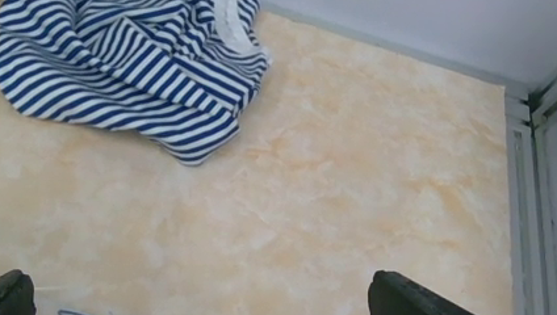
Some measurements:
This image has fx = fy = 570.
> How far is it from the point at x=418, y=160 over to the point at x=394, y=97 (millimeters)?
73 millimeters
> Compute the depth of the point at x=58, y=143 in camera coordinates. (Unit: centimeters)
44.5 centimeters
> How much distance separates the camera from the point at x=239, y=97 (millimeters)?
473 millimeters
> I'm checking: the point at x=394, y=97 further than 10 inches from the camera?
yes
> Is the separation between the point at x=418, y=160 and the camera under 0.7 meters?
yes
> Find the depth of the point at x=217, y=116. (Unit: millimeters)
457 millimeters
